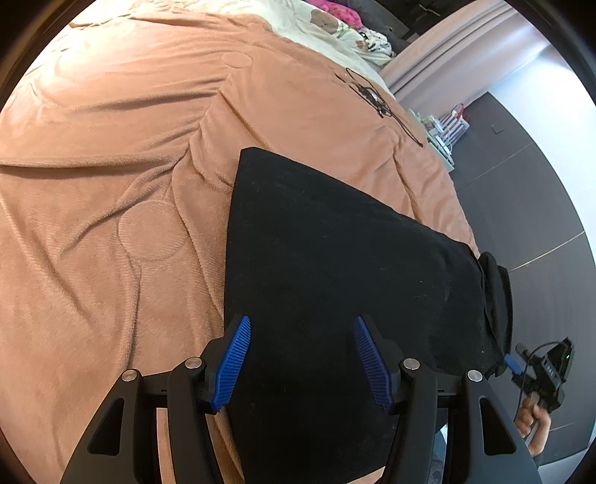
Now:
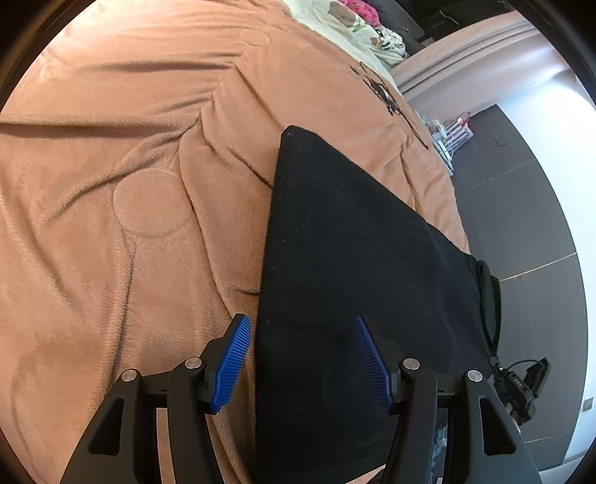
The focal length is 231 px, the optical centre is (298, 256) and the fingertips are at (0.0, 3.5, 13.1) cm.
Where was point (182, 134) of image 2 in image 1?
[174, 166]
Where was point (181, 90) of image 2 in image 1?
[169, 122]
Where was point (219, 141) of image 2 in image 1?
[207, 169]
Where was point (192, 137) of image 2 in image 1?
[182, 167]
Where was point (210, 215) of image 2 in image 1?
[203, 236]
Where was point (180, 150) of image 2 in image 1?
[172, 181]
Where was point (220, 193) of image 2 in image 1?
[211, 215]
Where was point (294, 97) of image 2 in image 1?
[279, 113]
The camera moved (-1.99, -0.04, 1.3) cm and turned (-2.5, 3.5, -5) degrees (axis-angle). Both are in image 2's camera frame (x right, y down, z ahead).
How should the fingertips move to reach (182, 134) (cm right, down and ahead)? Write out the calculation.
In image 1: (174, 166)
Lens distortion: noticeable, but triangulation still works here
Corrected for the turn = (174, 166) rotated by (2.5, -3.5, 5) degrees = (162, 139)
Parallax in x = 162 - 182 = -20 px
Pixels from centre = 162 - 298 = -136 px
Depth = (focal length * move right - pixels from centre * move ahead) / parallax = (231 * (-1.99) - (-136) * 1.3) / (-20) = (-459.69 - (-176.8)) / (-20) = -282.89 / (-20) = 14.1 cm
Right of the camera ≈ -8.8 cm
Down from the camera ≈ -9.3 cm
From the fingertips = (right, down, depth) - fingertips = (-8.8, -9.3, 14.1) - (0.0, 3.5, 13.1) = (-8.8, -12.8, 1.0) cm
Is that point where the fingertips would close? no
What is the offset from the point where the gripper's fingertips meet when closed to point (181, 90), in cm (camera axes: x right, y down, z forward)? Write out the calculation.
In image 1: (169, 122)
Lens distortion: too large to triangulate
Depth by eye ≈ 14.4 cm
Right of the camera ≈ -10.5 cm
Down from the camera ≈ -14.8 cm
From the fingertips = (right, down, depth) - fingertips = (-10.5, -14.8, 14.4) - (0.0, 3.5, 13.1) = (-10.5, -18.3, 1.3) cm
Is that point where the fingertips would close? no
